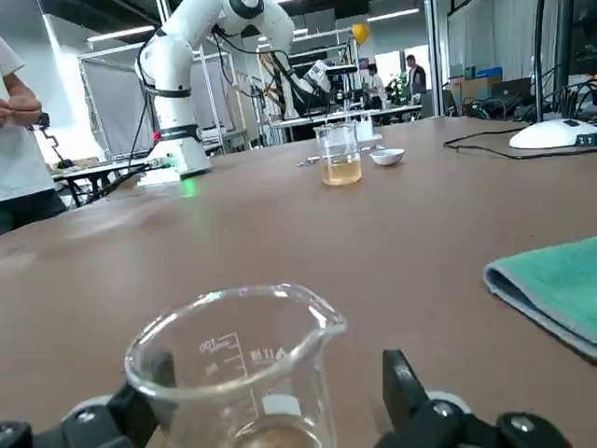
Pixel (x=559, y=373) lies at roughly 16.2 cm from the camera.
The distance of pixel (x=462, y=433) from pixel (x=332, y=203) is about 42.8 cm.
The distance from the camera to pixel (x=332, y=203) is 51.9 cm.
